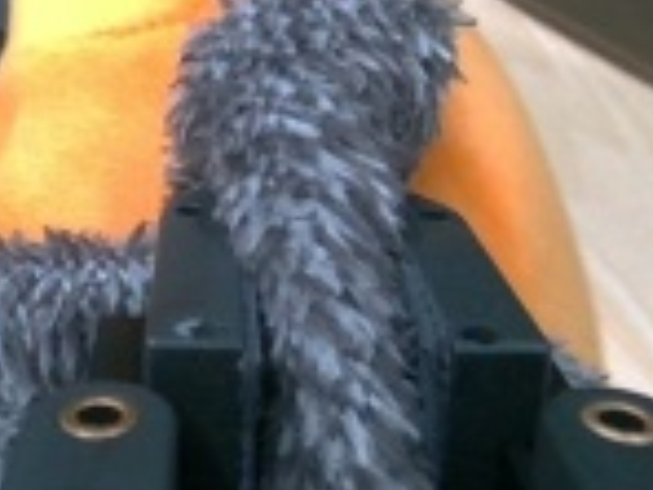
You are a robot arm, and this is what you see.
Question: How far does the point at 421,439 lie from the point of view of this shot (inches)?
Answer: 3.1

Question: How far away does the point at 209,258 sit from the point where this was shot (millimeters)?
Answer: 83

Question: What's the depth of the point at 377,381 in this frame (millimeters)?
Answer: 78

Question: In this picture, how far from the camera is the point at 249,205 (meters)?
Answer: 0.087

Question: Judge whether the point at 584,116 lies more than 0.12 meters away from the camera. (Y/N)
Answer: Y

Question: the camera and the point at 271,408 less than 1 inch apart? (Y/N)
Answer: N

